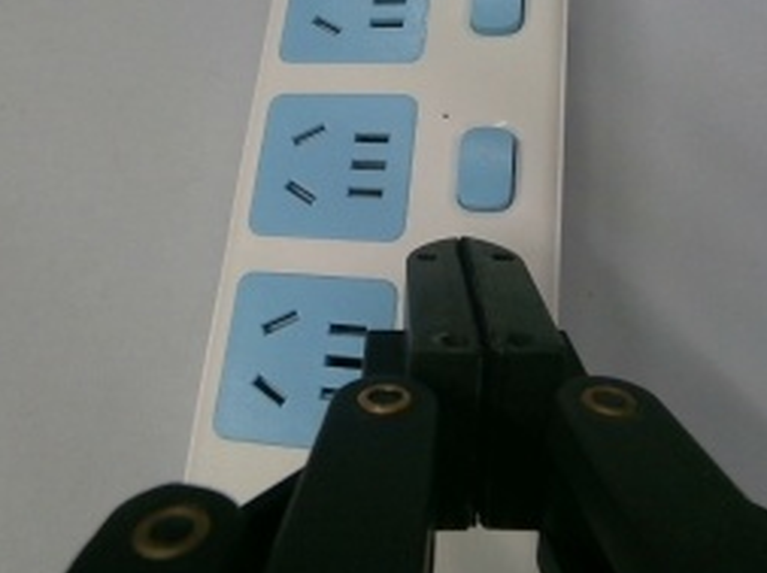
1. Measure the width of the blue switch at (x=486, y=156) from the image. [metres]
0.011 m.
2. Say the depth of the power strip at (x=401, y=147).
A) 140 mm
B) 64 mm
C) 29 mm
A)
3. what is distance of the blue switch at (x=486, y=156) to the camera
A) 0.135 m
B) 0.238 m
A)
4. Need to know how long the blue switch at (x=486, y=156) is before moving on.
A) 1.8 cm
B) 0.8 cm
A)
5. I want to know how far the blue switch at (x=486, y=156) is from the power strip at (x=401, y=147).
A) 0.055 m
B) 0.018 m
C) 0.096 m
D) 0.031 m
B)
